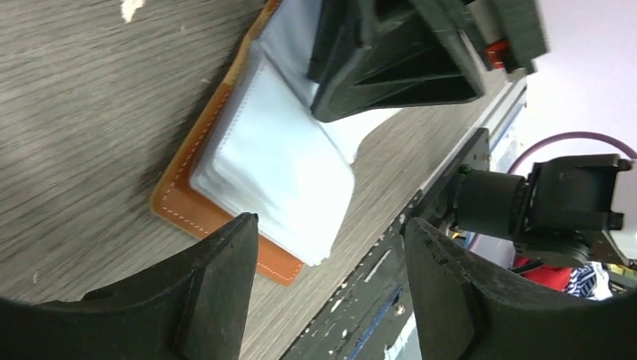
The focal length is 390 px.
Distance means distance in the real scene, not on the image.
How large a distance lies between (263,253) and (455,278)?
0.417ft

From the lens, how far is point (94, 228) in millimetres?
138

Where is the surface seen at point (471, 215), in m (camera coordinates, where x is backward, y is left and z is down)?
(-0.358, -0.142, 0.033)

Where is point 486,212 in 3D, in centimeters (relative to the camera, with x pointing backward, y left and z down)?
(-34.7, -15.2, 3.0)

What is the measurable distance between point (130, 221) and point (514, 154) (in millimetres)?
564

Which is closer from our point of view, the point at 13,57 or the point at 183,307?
the point at 183,307

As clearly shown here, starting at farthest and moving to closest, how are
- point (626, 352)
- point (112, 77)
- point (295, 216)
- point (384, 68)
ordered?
point (295, 216) > point (384, 68) > point (112, 77) > point (626, 352)

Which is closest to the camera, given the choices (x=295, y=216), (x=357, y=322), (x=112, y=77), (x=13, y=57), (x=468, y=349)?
(x=468, y=349)

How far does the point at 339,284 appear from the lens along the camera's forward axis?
265 mm

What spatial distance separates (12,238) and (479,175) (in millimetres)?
345

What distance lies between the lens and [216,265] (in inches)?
3.89

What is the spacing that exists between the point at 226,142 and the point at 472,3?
0.325ft

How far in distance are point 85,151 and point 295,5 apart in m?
0.12

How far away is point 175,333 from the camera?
0.07 m

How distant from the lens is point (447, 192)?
1.199 ft

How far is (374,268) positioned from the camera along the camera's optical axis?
0.30m

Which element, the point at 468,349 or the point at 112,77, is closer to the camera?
the point at 468,349

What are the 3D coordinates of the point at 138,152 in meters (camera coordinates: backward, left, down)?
(-0.146, 0.065, -0.010)

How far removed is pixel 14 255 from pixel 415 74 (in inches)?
5.80

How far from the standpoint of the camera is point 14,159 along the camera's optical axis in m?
0.12

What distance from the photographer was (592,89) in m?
0.54

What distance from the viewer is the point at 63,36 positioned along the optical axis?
0.400 feet
